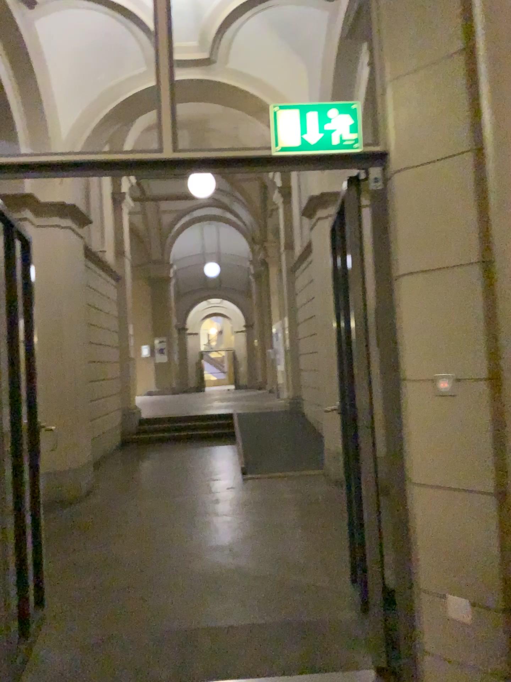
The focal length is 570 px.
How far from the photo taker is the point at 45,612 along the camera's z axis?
9.93ft

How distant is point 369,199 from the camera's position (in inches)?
96.2

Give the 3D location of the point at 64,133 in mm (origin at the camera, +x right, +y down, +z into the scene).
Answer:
(-779, -818, 2324)

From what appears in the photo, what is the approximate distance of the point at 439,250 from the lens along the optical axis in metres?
2.09

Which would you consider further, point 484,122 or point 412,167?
point 412,167

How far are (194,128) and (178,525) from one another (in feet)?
10.8

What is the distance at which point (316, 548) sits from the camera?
3.87 metres

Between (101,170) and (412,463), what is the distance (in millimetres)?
1697

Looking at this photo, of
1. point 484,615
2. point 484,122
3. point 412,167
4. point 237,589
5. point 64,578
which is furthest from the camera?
point 64,578

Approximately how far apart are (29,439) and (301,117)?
6.38 feet

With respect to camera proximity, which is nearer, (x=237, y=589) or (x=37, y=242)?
(x=237, y=589)

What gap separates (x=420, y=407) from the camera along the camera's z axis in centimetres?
216

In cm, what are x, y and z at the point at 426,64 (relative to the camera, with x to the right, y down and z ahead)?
(64, -101, 213)

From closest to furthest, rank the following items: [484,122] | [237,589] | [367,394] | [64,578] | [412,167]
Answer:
1. [484,122]
2. [412,167]
3. [367,394]
4. [237,589]
5. [64,578]

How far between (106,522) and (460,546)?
11.2 ft

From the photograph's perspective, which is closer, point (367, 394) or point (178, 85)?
point (178, 85)

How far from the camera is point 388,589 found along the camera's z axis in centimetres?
234

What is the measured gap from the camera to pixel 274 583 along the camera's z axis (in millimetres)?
3326

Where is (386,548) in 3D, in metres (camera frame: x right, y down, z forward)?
(0.54, 0.88, 2.33)

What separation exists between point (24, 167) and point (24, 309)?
940 millimetres

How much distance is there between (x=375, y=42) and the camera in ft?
7.71

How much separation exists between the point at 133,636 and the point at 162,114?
95.5 inches

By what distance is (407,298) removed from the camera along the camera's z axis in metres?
2.24
